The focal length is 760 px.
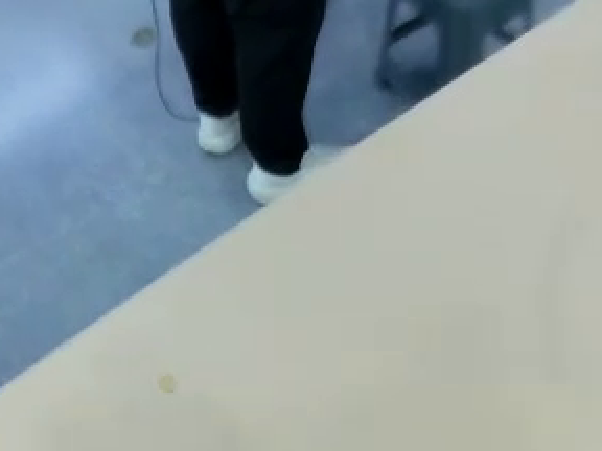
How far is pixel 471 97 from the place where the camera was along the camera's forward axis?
0.853 metres

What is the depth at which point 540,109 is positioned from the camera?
0.836m

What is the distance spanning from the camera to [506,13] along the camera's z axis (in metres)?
1.687

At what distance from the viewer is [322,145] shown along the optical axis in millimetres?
1937

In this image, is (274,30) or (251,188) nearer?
(274,30)

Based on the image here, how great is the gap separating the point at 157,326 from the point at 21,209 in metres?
1.357

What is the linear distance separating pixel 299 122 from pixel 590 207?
3.179 ft

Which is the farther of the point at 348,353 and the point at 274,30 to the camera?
the point at 274,30

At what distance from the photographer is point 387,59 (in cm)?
198.7

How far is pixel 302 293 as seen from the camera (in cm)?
73.5

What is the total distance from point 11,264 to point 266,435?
138.5cm

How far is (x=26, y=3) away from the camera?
7.976 feet

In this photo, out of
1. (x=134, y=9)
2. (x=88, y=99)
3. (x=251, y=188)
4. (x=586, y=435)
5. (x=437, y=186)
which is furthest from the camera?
(x=134, y=9)

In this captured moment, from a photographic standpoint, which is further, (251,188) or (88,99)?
(88,99)

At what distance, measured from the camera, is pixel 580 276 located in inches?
28.40

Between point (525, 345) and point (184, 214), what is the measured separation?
129.6cm

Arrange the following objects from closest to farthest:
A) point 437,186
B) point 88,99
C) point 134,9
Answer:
point 437,186
point 88,99
point 134,9

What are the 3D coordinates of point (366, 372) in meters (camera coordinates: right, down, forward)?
(0.062, 0.133, 0.687)

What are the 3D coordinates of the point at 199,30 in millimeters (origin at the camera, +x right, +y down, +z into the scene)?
(-211, -433, 1629)

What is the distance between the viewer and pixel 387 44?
1.922 m

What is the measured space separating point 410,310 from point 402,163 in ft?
0.563

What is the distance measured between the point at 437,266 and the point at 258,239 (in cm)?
18.2

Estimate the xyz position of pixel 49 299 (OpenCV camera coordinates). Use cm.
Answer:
(-61.5, 17.6, 178.2)
